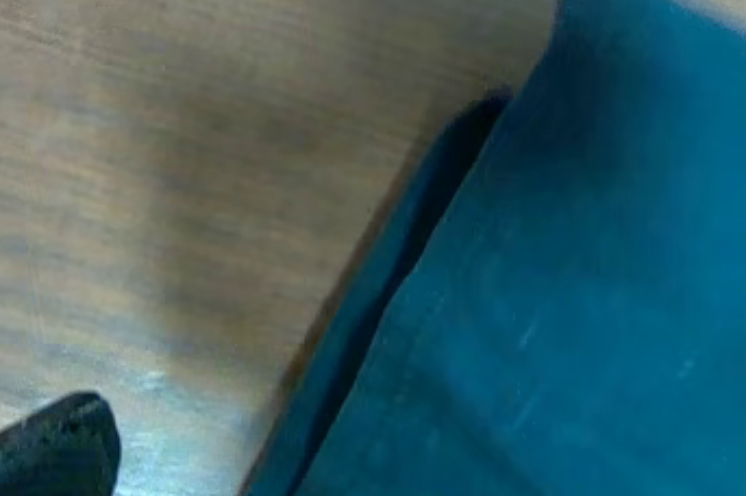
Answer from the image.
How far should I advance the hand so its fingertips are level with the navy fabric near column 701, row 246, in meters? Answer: 0.124 meters ahead.
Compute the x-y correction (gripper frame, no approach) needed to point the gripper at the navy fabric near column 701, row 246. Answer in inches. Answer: Shift 3.2 inches right and 1.9 inches down.
